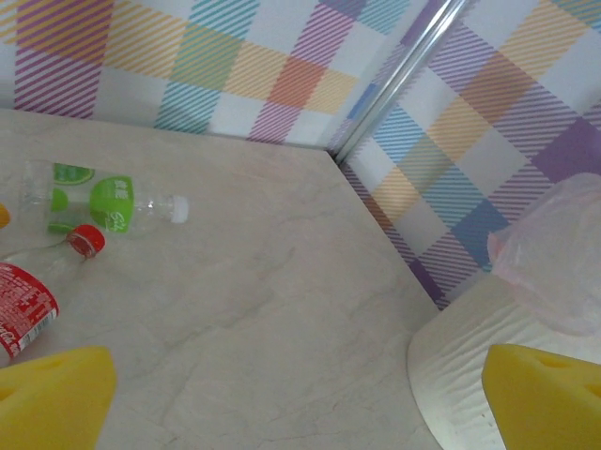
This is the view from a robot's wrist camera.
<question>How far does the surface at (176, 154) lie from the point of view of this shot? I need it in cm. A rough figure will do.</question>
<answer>55</answer>
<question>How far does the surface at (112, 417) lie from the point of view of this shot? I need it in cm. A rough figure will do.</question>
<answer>29</answer>
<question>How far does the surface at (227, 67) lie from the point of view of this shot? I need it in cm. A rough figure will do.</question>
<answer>55</answer>
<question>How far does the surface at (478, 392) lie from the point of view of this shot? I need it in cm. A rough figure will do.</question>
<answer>39</answer>
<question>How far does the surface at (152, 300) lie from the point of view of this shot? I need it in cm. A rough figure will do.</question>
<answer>38</answer>
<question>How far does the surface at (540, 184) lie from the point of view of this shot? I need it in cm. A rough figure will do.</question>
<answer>57</answer>
